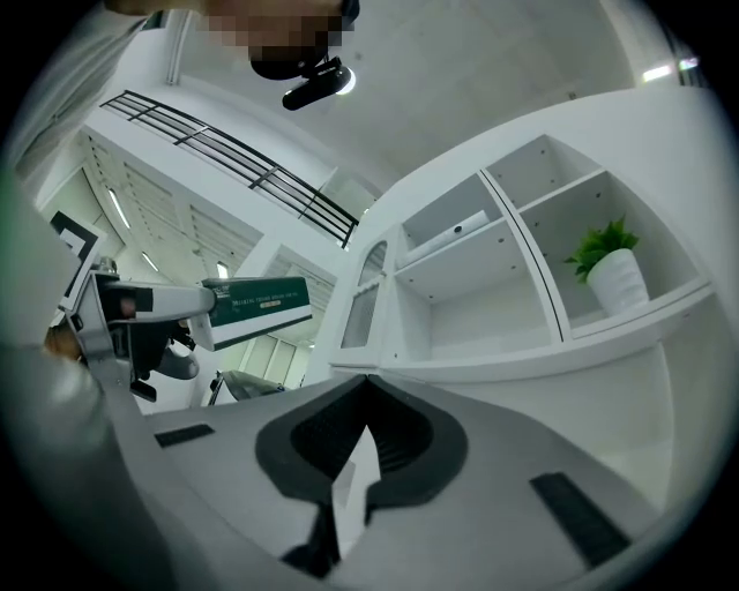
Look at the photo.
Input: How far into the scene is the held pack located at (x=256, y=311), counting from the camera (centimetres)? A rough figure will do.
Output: Roughly 17cm.
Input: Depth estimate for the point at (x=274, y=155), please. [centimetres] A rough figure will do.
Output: About 228cm.
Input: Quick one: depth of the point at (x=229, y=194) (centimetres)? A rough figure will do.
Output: 146cm.
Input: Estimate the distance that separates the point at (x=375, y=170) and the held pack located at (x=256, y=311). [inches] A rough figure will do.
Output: Roughly 142in.
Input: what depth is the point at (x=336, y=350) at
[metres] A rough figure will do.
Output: Around 0.64m.
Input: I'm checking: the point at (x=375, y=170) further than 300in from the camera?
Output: no
